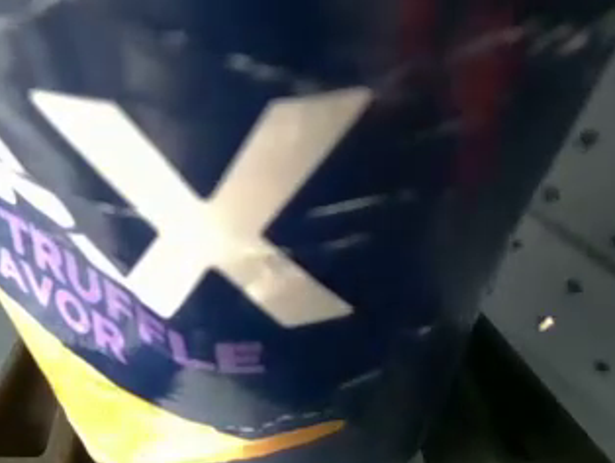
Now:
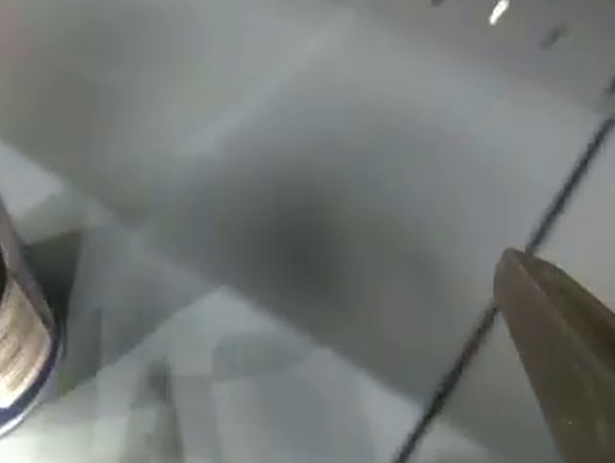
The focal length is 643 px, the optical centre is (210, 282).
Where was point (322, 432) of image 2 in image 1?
out of view
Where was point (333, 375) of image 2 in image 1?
out of view
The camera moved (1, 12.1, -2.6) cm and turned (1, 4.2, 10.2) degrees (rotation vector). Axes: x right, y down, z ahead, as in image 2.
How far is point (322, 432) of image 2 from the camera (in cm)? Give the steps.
Same point in image 1: out of view, so can't triangulate
Depth by eye ≈ 19.9 cm
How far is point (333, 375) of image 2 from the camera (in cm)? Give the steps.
Same point in image 1: out of view, so can't triangulate
Depth by eye ≈ 20.9 cm
